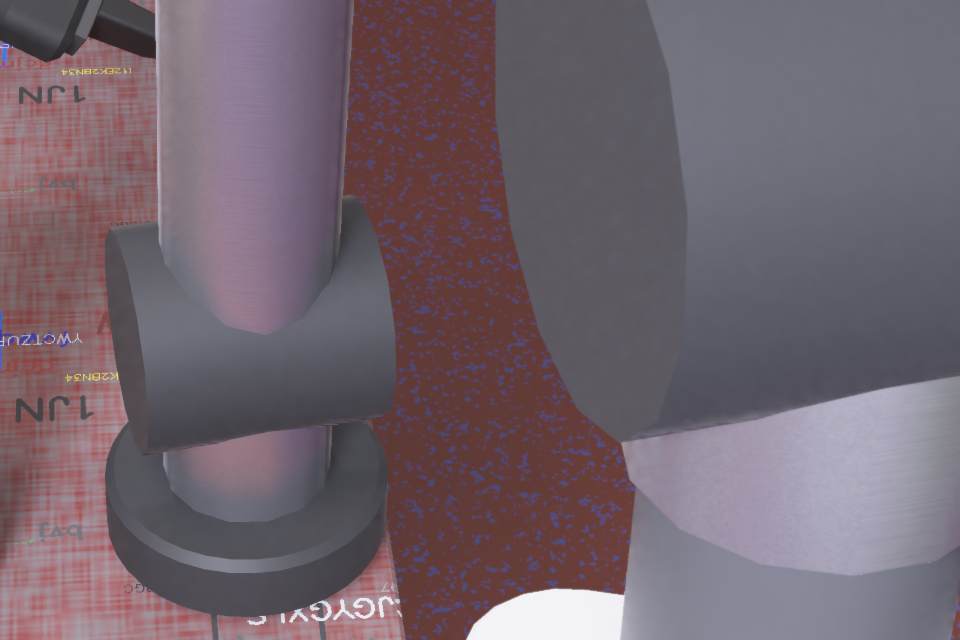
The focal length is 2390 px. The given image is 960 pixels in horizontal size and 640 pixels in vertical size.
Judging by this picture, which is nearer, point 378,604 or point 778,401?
point 778,401

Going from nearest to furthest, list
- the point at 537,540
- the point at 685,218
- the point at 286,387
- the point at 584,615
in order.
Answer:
the point at 685,218
the point at 584,615
the point at 286,387
the point at 537,540

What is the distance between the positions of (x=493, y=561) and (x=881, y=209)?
6.306 feet

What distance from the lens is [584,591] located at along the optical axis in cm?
50.5

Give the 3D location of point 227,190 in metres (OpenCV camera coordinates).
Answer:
(-0.095, -0.049, 0.898)

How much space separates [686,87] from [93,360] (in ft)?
2.705

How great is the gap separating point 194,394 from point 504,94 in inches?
21.09

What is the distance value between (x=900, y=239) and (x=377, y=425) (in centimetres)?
204.5

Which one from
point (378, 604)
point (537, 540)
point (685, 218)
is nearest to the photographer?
point (685, 218)

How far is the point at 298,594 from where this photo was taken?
102.1 cm

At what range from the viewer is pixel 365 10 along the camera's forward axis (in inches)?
117.03

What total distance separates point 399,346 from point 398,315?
50 mm

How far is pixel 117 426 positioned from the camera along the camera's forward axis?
3.648 ft

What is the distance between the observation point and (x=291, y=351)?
0.955 meters

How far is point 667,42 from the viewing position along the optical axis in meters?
0.353

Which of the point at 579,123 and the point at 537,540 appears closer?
the point at 579,123

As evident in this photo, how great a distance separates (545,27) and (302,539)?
63.4cm

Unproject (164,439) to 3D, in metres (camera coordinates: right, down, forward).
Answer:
(-0.127, 0.048, 0.964)

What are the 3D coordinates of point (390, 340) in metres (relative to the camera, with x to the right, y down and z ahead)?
(-0.036, 0.008, 0.967)

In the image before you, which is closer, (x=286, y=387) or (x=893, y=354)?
(x=893, y=354)

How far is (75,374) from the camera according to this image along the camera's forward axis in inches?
44.78

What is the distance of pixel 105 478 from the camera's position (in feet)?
3.417

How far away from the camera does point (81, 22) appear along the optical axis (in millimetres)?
1116
